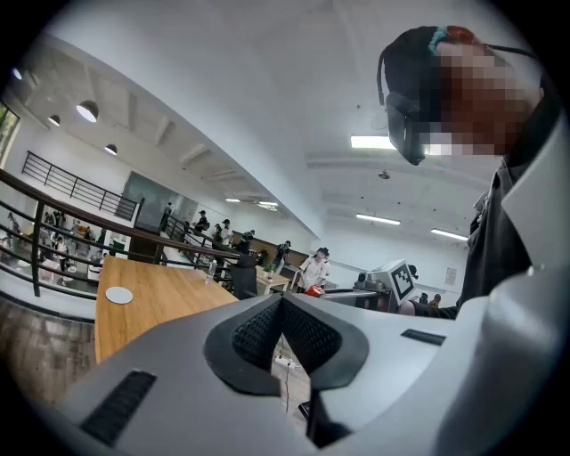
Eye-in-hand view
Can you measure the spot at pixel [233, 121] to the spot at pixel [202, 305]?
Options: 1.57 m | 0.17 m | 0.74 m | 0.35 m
1.57 m
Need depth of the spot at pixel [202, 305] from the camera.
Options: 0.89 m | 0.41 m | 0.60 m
0.60 m
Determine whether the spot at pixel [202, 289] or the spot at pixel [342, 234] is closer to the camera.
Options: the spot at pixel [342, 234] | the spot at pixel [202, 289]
the spot at pixel [202, 289]
